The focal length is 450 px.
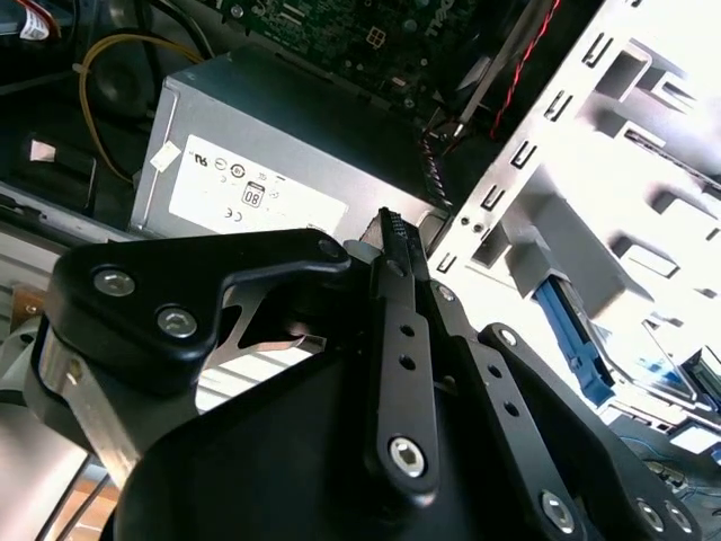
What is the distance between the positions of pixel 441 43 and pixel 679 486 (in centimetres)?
224.9

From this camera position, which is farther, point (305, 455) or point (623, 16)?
point (623, 16)

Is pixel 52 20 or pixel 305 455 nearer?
pixel 305 455

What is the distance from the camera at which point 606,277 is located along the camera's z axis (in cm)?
26.5

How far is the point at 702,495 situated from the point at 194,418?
2.511m

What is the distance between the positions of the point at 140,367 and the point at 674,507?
0.093m

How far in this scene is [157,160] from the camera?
203mm

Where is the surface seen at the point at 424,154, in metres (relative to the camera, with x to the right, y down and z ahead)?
(0.040, -0.070, 0.276)

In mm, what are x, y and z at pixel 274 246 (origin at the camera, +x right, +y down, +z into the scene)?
(-20, -5, 104)

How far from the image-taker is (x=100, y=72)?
0.322 m

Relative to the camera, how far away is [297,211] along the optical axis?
0.214 metres

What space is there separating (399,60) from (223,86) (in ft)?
0.475

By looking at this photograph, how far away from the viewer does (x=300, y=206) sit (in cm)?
21.3

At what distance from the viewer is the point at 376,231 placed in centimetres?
14.8

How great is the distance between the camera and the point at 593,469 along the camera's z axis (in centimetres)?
8.3

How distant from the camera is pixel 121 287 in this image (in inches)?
2.91

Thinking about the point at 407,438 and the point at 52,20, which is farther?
the point at 52,20

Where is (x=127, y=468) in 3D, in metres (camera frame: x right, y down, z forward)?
(-0.034, 0.029, 0.064)

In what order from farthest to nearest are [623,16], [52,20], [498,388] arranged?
[52,20], [623,16], [498,388]

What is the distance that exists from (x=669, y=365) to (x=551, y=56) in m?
0.266

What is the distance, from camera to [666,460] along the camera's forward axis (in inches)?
68.95

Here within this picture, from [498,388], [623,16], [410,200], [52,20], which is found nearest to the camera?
[498,388]

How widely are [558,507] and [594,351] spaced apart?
0.259 m
